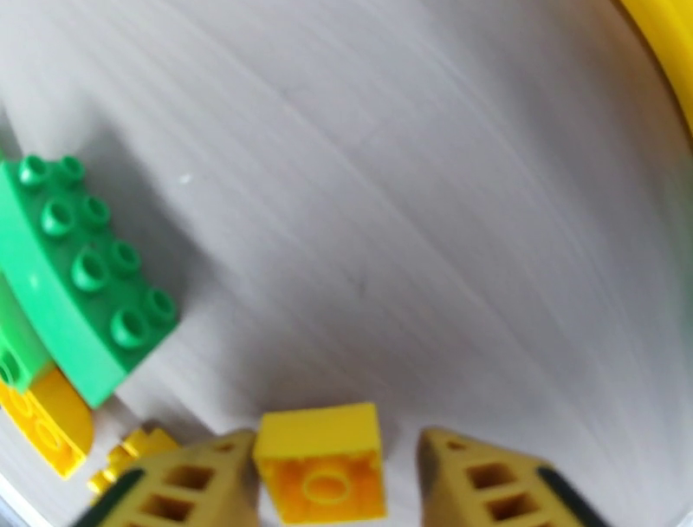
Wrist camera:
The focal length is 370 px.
Along the camera's viewing axis, the surface at <542, 312> is 10 cm out.
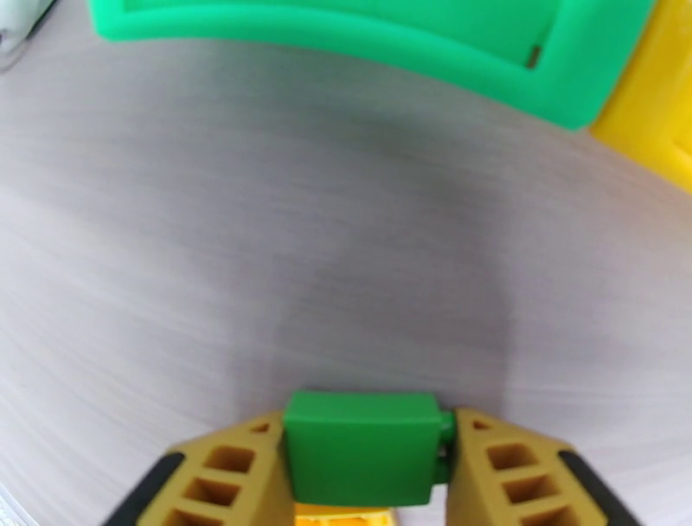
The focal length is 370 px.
Along the camera's viewing axis, the surface at <406, 285> is 9 cm out.
